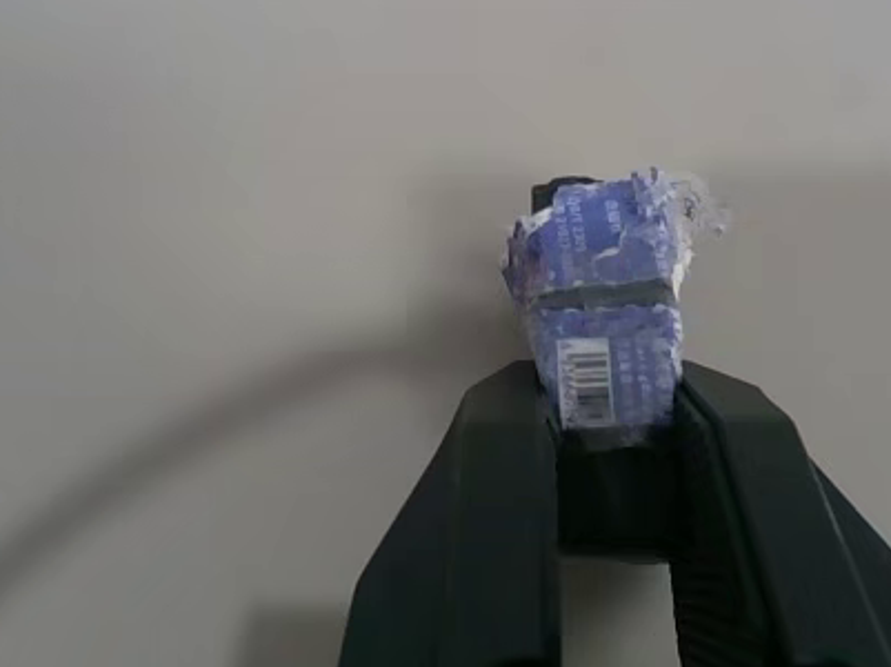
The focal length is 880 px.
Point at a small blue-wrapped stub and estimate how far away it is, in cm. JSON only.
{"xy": [596, 265], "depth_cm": 9.0}
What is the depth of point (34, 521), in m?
0.097
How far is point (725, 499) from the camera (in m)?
0.070
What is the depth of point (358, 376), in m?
0.104
